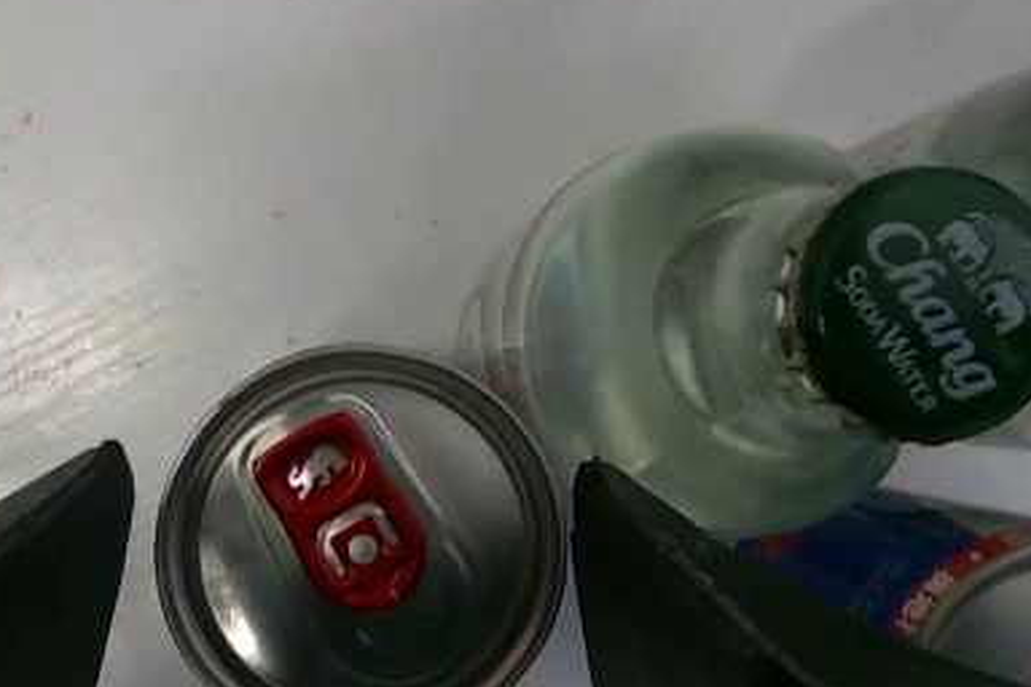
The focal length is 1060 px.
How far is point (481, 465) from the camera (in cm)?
13.1
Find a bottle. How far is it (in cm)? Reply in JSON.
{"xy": [879, 309], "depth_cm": 9.6}
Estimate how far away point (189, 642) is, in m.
0.129
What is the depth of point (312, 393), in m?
0.132
